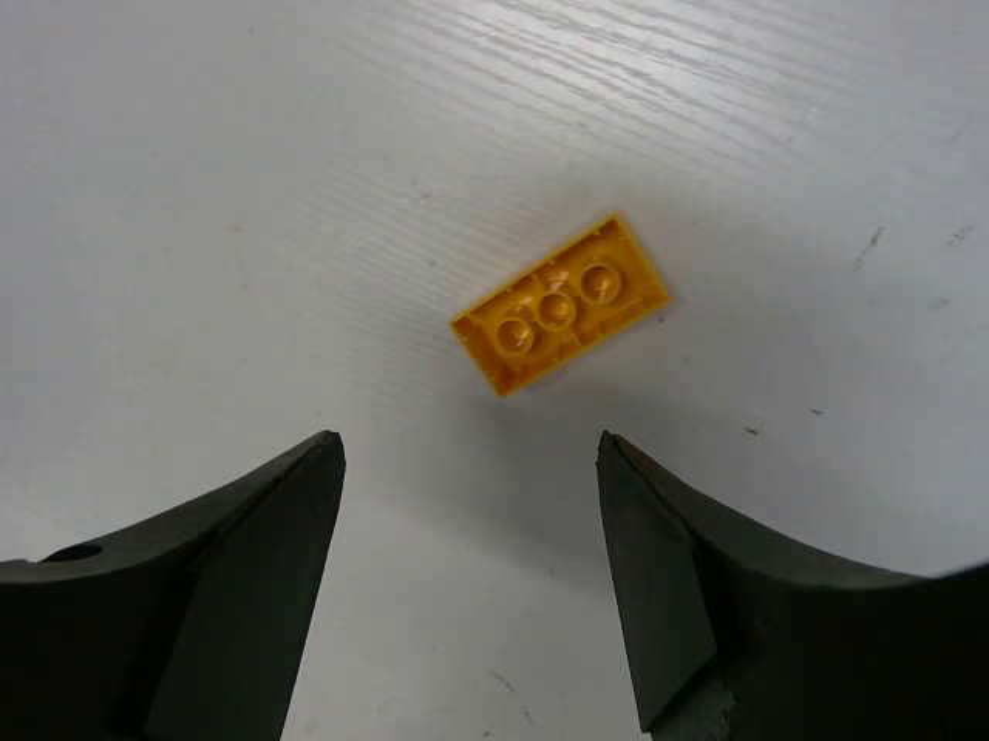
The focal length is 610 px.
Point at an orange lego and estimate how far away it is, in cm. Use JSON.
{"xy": [598, 284], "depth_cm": 18.9}
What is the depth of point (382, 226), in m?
0.215
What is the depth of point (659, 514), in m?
0.097
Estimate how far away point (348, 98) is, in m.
0.203
